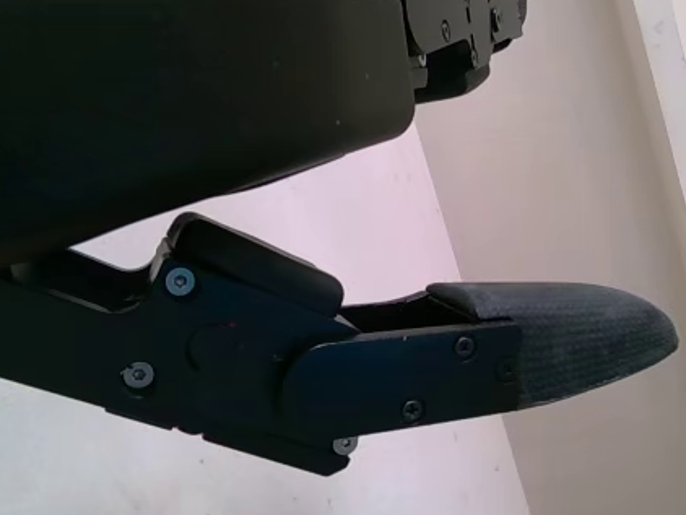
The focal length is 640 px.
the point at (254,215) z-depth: 298 millimetres.
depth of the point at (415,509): 363 millimetres.
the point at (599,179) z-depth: 434 millimetres.
